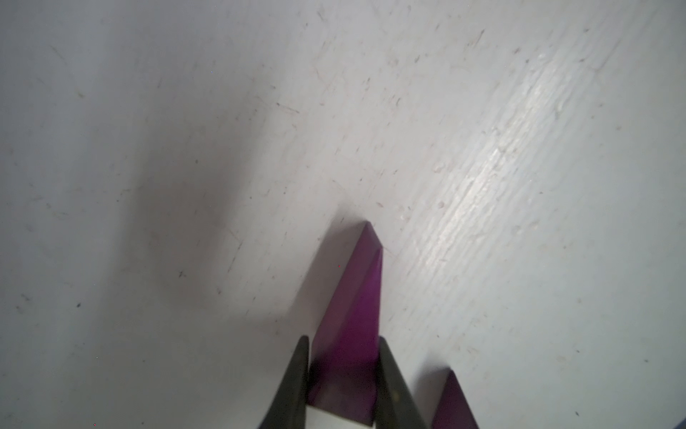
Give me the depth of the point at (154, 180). 4.1 inches
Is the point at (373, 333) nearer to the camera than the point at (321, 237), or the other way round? The point at (373, 333)
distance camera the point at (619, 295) 3.9 inches
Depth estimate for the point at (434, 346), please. 4.3 inches
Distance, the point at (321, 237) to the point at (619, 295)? 4.9 inches
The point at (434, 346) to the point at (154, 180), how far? 5.5 inches
